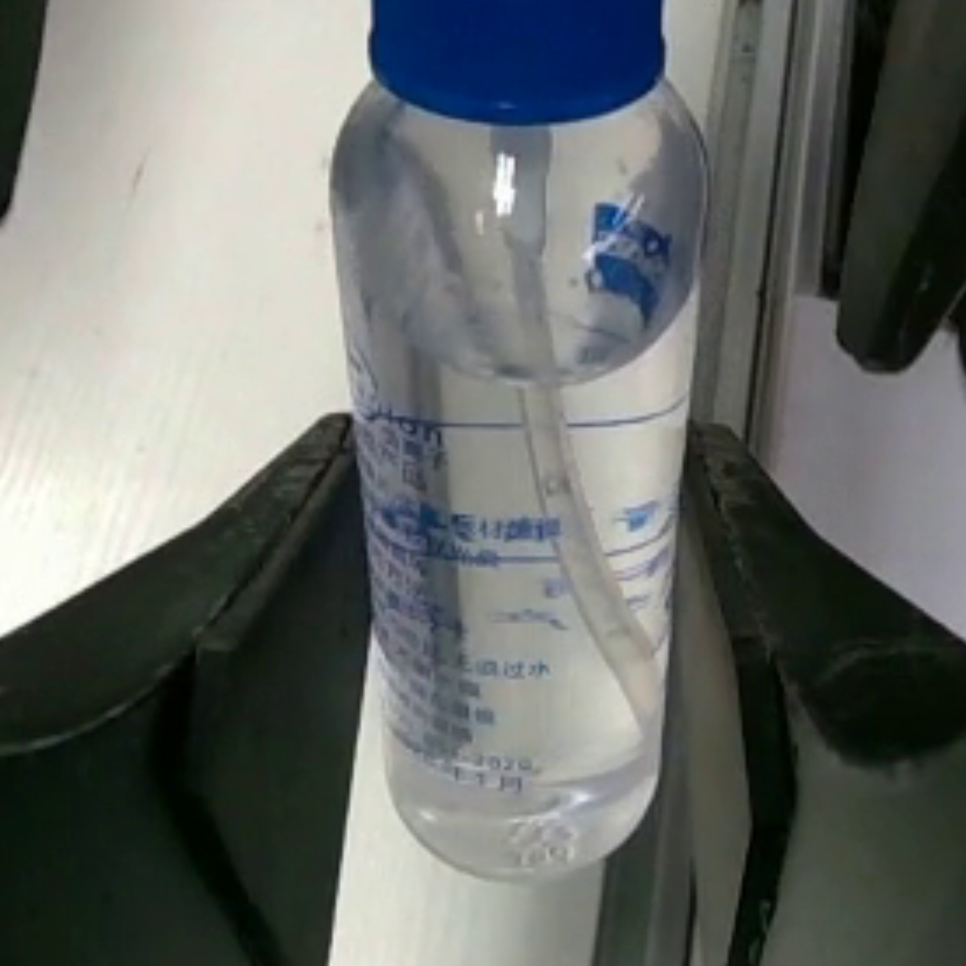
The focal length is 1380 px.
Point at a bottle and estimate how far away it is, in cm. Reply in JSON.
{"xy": [519, 148], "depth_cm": 10.4}
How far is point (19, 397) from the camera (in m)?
0.345
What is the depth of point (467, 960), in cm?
31.9
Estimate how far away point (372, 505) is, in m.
0.131
